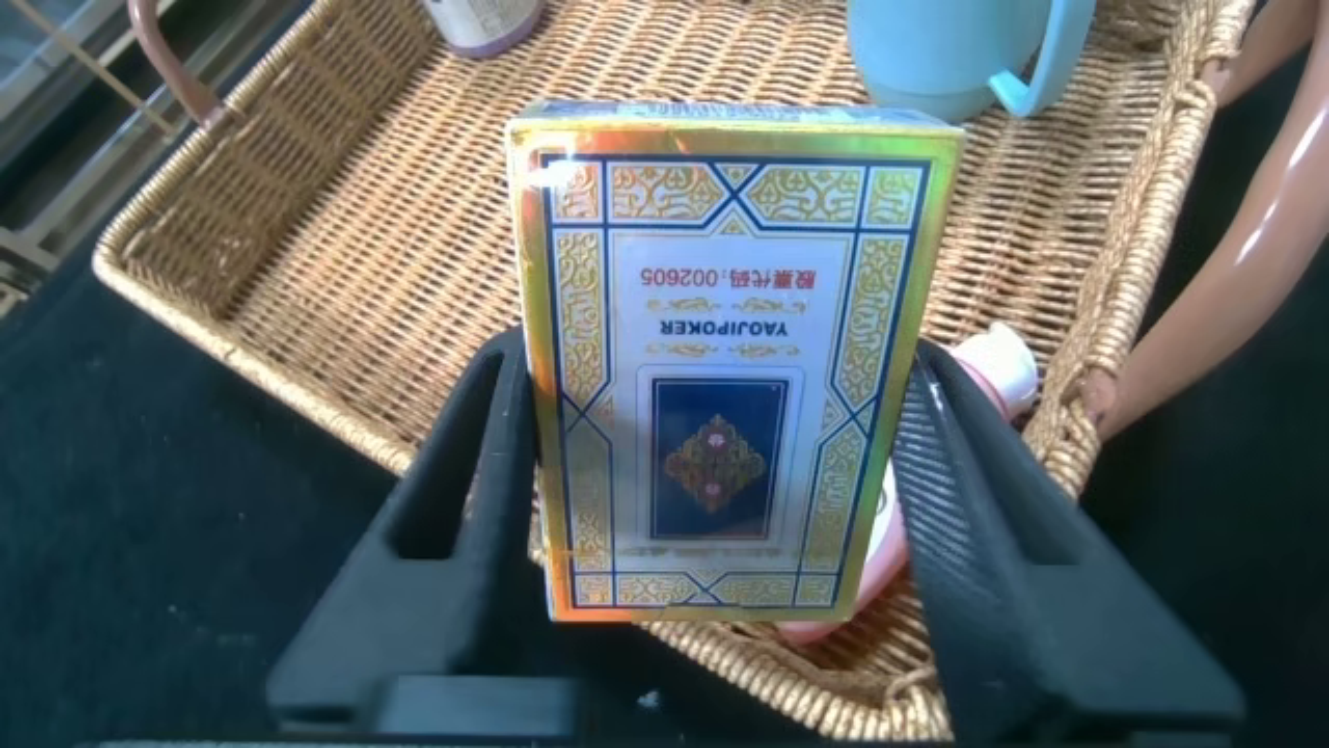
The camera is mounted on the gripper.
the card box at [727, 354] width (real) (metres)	0.07
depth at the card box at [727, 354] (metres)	0.11
